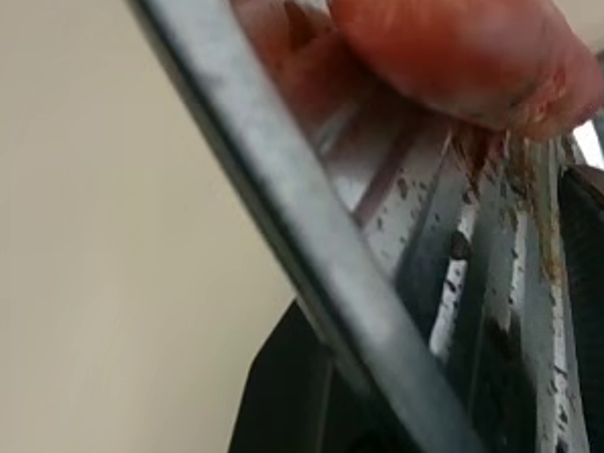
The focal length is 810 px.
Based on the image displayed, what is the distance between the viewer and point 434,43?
0.216ft

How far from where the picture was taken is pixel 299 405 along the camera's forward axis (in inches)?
2.69

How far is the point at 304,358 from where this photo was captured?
2.80 inches

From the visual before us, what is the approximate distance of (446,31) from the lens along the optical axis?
0.065m

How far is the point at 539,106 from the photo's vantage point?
0.077m

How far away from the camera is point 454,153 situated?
0.078 metres

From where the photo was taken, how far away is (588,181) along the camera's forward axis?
0.246ft

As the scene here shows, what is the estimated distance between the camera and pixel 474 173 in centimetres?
8.0
